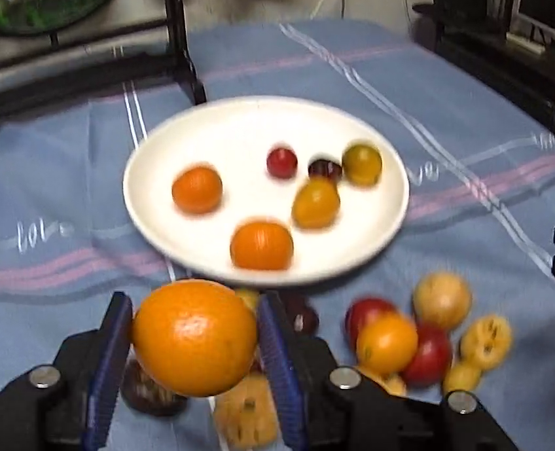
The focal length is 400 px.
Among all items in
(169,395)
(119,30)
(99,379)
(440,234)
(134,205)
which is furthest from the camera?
(119,30)

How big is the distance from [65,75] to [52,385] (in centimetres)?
52.2

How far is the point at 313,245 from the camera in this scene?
1.075ft

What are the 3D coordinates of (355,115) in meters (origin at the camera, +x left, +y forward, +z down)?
(-0.100, 0.480, -0.133)

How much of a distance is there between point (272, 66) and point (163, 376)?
1.802ft

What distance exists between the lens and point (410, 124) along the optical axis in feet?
1.535

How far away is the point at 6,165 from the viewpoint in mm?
397

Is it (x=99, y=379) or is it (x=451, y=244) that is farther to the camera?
(x=451, y=244)

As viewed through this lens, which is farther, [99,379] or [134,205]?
[134,205]

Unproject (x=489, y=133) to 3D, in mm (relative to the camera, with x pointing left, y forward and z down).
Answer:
(-279, 460, -109)

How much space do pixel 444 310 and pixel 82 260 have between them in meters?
0.279

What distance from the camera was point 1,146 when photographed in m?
0.426

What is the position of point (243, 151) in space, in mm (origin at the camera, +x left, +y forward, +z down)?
(34, 415, -77)

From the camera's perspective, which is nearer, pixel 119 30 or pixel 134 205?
pixel 134 205

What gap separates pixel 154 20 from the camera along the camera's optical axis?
481 millimetres

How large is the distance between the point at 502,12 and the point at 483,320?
1623 mm

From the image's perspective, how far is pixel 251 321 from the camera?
4.60 inches

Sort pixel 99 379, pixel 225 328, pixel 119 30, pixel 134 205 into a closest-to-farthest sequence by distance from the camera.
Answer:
pixel 99 379 → pixel 225 328 → pixel 134 205 → pixel 119 30

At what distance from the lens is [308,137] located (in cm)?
43.0

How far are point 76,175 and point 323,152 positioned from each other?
0.264 metres

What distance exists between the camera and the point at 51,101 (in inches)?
18.49

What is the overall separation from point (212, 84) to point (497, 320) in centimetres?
47.2

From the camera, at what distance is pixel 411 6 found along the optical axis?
4.270ft
